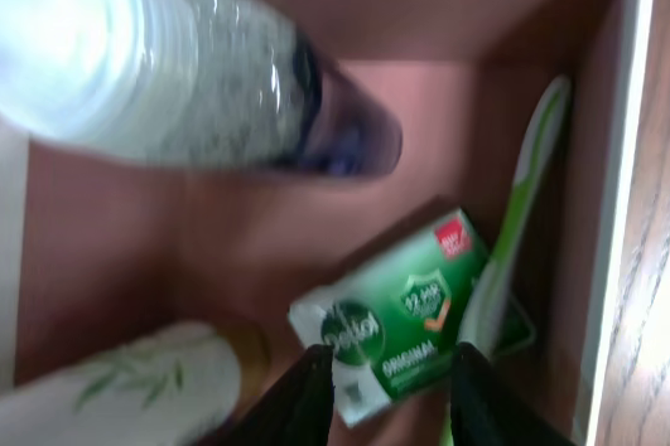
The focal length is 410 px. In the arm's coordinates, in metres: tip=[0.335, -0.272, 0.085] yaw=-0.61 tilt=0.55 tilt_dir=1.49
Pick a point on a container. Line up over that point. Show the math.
Container: pixel (121, 248)
Spot straight below the gripper: (428, 312)
Offset right in the image ≈ -0.147 m
Offset up in the image ≈ 0.020 m
Image right, in the arm's axes = (cos(yaw), sin(yaw)) = (cos(-0.61), sin(-0.61)) = (0.820, -0.573)
Image up, in the arm's axes = (-sin(yaw), cos(yaw)) = (0.573, 0.820)
Move = offset right · image right + offset up · image up = -0.147 · (0.820, -0.573) + 0.020 · (0.573, 0.820) = (-0.109, 0.101) m
Target = tip + move = (0.335, -0.272) + (-0.109, 0.101) = (0.226, -0.171) m
Length of the move = √((-0.109)² + 0.101²) = 0.149 m
Lined up to begin with (within 0.02 m)? 0.149 ≥ 0.02, so no
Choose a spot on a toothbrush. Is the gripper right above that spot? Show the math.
Toothbrush: pixel (531, 173)
Spot straight below the gripper: (428, 312)
Offset right in the image ≈ 0.038 m
Offset up in the image ≈ 0.054 m
Image right, in the arm's axes = (cos(yaw), sin(yaw)) = (cos(-0.61), sin(-0.61)) = (0.820, -0.573)
Image up, in the arm's axes = (-sin(yaw), cos(yaw)) = (0.573, 0.820)
Move = offset right · image right + offset up · image up = 0.038 · (0.820, -0.573) + 0.054 · (0.573, 0.820) = (0.062, 0.023) m
Target = tip + move = (0.335, -0.272) + (0.062, 0.023) = (0.397, -0.249) m
Length of the move = √(0.062² + 0.023²) = 0.066 m
Lined up (within 0.02 m)? 0.066 ≥ 0.02, so no
